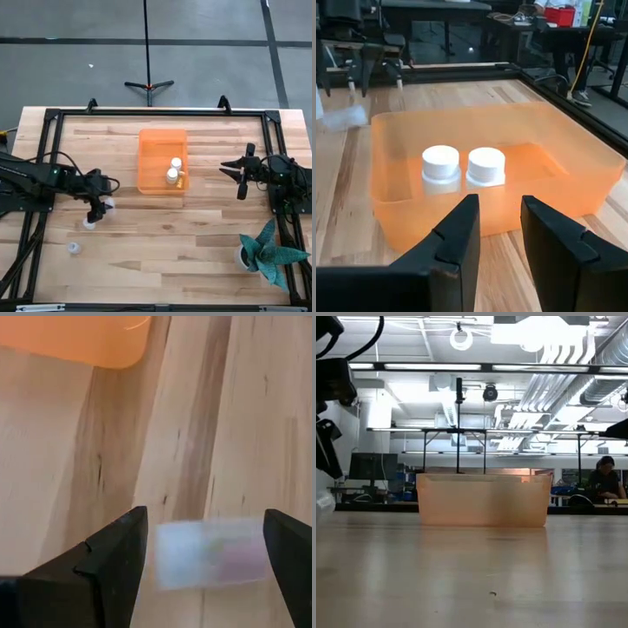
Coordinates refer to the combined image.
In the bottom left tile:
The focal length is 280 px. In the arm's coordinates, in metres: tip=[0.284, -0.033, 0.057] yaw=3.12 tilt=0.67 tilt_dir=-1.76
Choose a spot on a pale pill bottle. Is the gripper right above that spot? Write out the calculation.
Pale pill bottle: at (210, 553)
Where the gripper would land: (187, 538)
Offset right in the picture ≈ 0.014 m
Offset up in the picture ≈ -0.010 m
Picture right, in the arm's axes = (cos(yaw), sin(yaw)) = (cos(3.12), sin(3.12)) = (-1.000, 0.022)
Picture up, in the arm's axes = (-sin(yaw), cos(yaw)) = (-0.022, -1.000)
Move = offset right * picture right + offset up * picture up = 0.014 * (-1.000, 0.022) + (-0.010) * (-0.022, -1.000) = (-0.014, 0.010) m
Target = tip + move = (0.284, -0.033) + (-0.014, 0.010) = (0.270, -0.023) m
Length of the move = sqrt((-0.014)^2 + 0.010^2) = 0.017 m
Lined up (within 0.02 m)? 0.017 < 0.02, so yes
